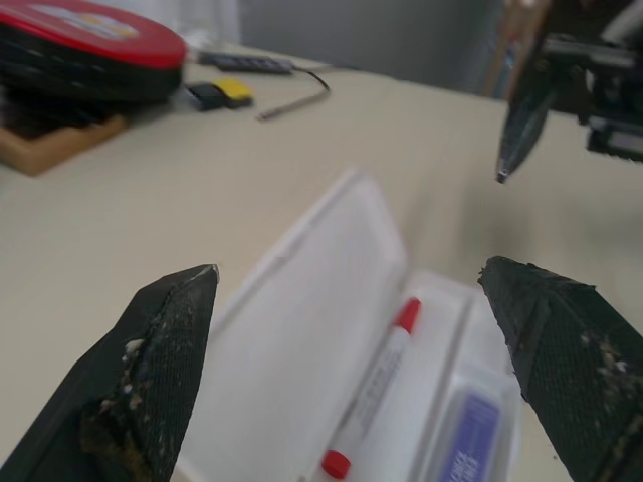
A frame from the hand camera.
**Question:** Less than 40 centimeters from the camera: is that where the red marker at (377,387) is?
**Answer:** yes

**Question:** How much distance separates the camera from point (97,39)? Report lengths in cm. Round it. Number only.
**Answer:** 40

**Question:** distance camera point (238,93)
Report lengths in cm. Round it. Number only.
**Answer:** 54

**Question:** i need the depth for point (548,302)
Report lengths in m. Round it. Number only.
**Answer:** 0.08

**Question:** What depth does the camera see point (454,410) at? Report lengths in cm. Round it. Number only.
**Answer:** 23

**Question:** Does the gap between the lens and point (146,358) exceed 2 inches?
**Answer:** yes

